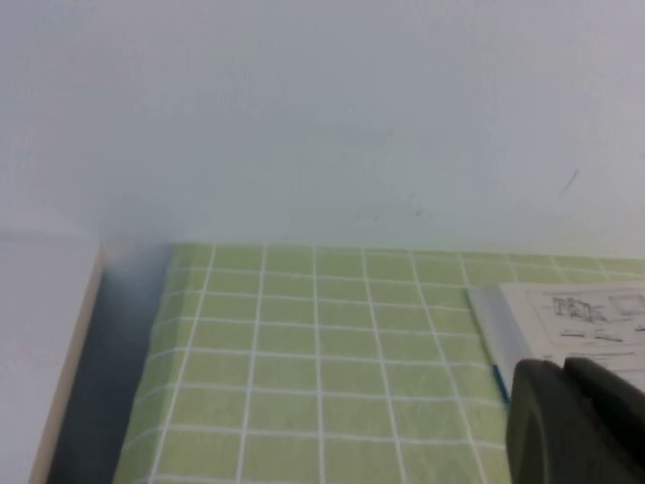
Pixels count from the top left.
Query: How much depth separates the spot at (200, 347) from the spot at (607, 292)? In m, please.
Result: 0.107 m.
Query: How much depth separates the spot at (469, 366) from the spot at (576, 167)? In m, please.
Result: 0.114 m.
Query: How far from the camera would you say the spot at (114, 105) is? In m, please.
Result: 0.514 m.
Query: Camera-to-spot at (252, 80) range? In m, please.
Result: 0.511 m.
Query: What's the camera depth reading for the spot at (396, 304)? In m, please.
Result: 0.536 m.
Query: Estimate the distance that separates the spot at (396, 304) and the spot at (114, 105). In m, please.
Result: 0.293 m.
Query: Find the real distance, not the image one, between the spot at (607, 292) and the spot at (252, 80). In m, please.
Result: 0.370 m.
